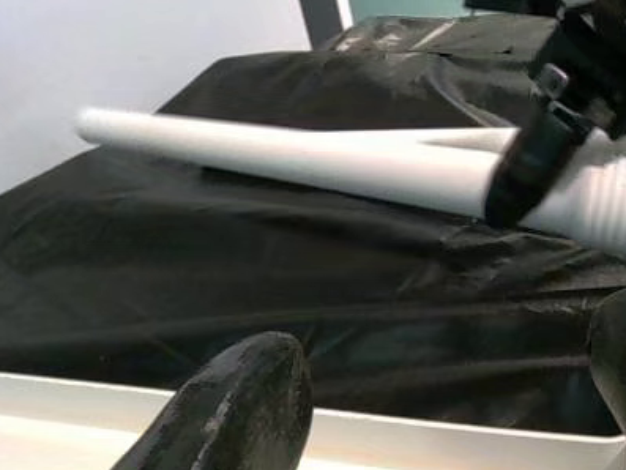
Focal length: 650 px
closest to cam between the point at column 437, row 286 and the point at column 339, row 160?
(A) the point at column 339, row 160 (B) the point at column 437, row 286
B
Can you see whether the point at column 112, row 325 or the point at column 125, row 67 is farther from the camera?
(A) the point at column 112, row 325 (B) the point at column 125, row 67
B
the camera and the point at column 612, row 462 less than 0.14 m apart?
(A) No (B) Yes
A
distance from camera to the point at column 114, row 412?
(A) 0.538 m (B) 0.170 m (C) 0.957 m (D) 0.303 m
D
